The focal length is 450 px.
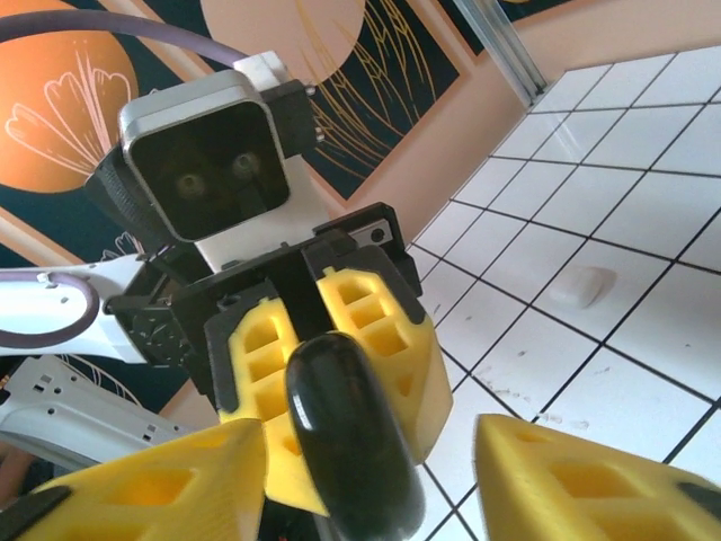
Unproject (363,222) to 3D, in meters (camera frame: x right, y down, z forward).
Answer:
(0.001, -0.022, 0.184)

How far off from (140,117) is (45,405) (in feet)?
1.311

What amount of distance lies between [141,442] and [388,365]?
427 millimetres

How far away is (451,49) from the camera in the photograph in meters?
0.779

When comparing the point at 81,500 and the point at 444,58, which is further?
the point at 444,58

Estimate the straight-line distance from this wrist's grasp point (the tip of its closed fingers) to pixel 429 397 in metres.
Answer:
0.027

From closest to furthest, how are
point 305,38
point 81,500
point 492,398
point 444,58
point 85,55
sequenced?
point 81,500 < point 492,398 < point 85,55 < point 305,38 < point 444,58

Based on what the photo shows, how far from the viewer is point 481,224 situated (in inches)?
25.64

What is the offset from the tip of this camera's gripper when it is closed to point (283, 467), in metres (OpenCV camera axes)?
(-0.021, 0.012, 0.014)

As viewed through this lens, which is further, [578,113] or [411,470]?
[578,113]

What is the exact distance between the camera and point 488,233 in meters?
0.626

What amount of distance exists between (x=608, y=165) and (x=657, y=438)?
0.347 m

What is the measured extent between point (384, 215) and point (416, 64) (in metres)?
0.679

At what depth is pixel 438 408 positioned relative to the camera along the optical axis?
0.118 m

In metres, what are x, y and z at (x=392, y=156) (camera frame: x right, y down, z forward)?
(0.058, -0.213, 0.795)

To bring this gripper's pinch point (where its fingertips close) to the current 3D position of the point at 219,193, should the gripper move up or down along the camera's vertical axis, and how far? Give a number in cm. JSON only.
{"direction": "up", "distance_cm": 6.0}

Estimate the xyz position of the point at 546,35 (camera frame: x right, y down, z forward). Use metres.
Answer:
(0.309, -0.397, 0.730)

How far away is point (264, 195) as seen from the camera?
0.486 ft

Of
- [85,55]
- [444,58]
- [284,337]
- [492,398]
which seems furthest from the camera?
[444,58]

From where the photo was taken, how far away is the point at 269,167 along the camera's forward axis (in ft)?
0.467

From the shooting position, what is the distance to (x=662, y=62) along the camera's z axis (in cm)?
59.0

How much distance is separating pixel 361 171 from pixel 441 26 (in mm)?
284

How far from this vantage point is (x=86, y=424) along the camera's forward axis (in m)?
0.426

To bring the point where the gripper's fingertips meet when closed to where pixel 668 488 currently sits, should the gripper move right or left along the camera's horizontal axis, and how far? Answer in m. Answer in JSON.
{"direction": "right", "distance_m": 0.040}

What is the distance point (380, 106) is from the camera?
76.7 cm

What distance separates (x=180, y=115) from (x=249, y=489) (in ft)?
0.320

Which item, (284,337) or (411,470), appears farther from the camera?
(284,337)
